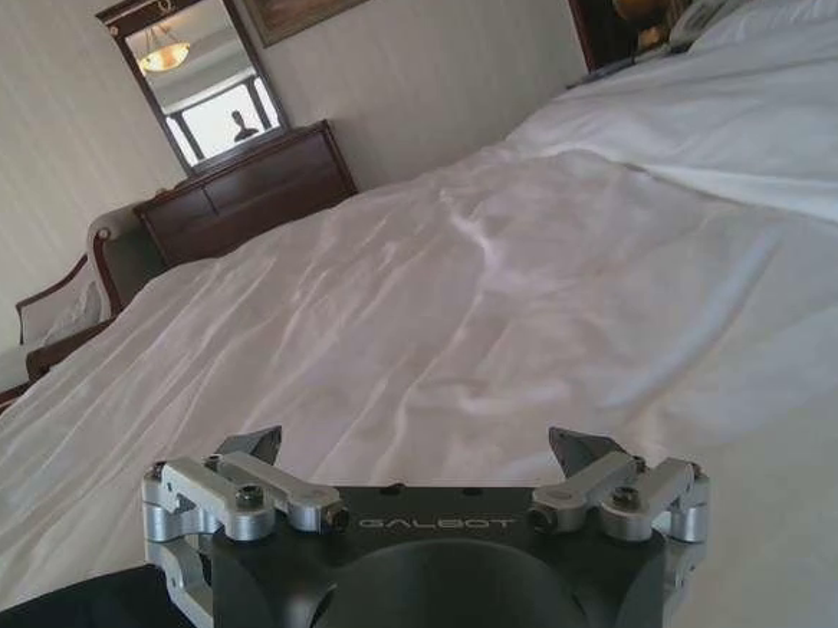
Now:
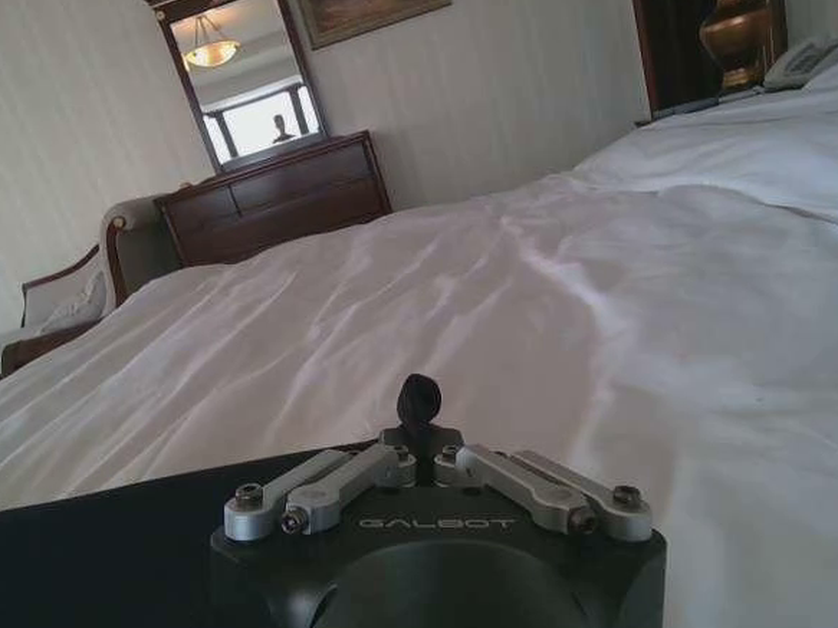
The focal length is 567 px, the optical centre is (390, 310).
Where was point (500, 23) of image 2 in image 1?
[439, 3]
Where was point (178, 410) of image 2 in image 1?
[207, 358]
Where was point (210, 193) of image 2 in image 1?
[185, 195]
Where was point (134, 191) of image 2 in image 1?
[112, 202]
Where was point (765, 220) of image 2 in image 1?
[605, 174]
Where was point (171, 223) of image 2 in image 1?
[152, 228]
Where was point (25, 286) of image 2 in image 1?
[19, 305]
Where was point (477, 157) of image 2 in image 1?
[432, 132]
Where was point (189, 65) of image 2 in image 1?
[144, 71]
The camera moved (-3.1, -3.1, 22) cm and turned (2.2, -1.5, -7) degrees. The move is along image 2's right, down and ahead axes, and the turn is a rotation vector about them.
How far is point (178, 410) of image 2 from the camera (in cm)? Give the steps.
Match in image 1: (207, 358)
Lens distortion: small
Corrected for the turn = (207, 358) rotated by (-2.2, 1.5, 7) degrees = (217, 358)
Shift in y = 358 - 410 = -52 px
Pixels from centre = 358 - 310 = 48 px
Depth = (focal length * move down - pixels from centre * move ahead) / shift = (567 * (-3.1) - 48 * 22) / (-52) = (-1757.7 - 1056) / (-52) = -2813.7 / (-52) = 54.1 cm
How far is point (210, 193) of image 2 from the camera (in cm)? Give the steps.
Match in image 1: (185, 195)
Lens distortion: small
Corrected for the turn = (185, 195) rotated by (-2.2, 1.5, 7) degrees = (217, 196)
Shift in x = 217 - 210 = 7 px, too small to triangulate
Depth ≈ 287.2 cm
